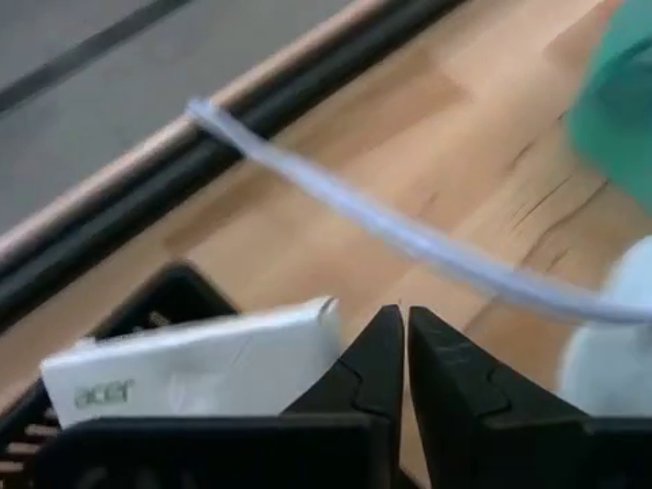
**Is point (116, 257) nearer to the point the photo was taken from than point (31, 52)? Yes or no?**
yes

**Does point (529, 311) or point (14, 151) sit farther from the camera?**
point (14, 151)

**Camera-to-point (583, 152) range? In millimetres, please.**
around 220 mm

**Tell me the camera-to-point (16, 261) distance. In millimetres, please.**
around 198 mm

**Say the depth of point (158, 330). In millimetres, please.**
around 161 mm

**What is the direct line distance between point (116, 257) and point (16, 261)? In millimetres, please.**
around 37 mm

